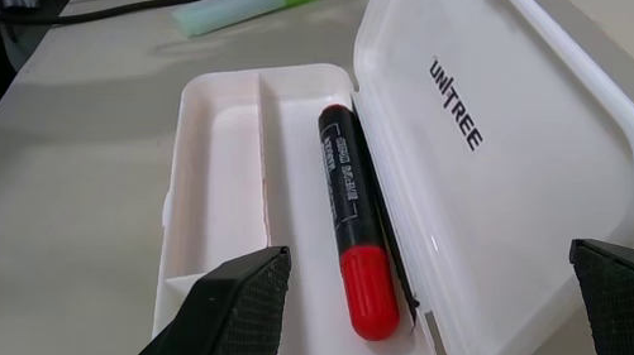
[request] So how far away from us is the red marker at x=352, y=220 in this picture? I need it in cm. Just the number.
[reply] 18.0
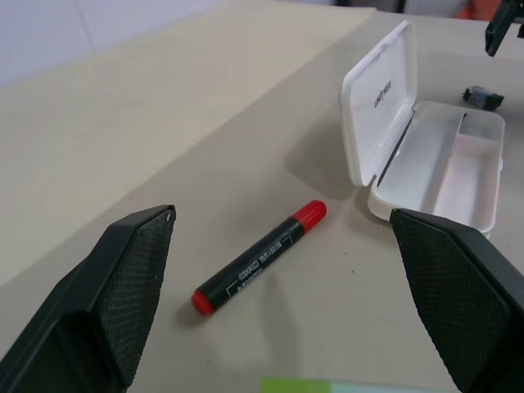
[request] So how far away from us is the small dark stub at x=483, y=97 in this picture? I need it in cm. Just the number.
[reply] 35.3
